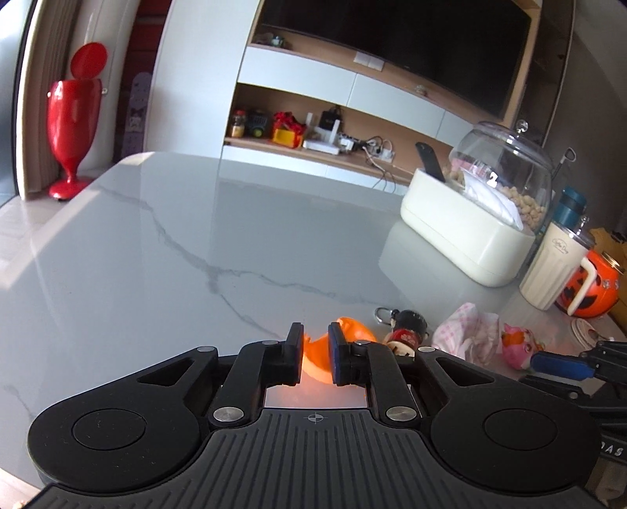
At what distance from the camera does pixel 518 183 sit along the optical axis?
44.6cm

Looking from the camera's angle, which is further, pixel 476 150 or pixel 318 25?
pixel 318 25

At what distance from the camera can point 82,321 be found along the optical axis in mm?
150

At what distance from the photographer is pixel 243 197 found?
396 mm

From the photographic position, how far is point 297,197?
0.45 metres

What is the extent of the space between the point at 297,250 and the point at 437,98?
1526mm

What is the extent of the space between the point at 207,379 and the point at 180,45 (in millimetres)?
1366

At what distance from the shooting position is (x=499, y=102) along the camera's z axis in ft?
4.39

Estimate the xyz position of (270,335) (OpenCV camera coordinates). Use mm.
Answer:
(-36, 58, 205)

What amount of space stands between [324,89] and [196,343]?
1292 mm

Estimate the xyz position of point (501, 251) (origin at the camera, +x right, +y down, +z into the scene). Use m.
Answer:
(0.255, -0.007, 0.347)

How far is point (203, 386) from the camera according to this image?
0.237 ft

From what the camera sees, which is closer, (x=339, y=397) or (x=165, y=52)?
(x=339, y=397)

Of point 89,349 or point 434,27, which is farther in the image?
point 434,27

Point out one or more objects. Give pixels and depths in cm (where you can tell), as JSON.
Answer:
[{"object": "key ring", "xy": [405, 331]}, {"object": "cream tissue box", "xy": [463, 234], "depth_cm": 38.6}, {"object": "orange cup", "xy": [317, 358], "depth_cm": 17.8}, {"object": "glass-domed jar", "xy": [505, 172]}]

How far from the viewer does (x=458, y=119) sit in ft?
4.40

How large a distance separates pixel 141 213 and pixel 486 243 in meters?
0.44

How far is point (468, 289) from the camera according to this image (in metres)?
0.35
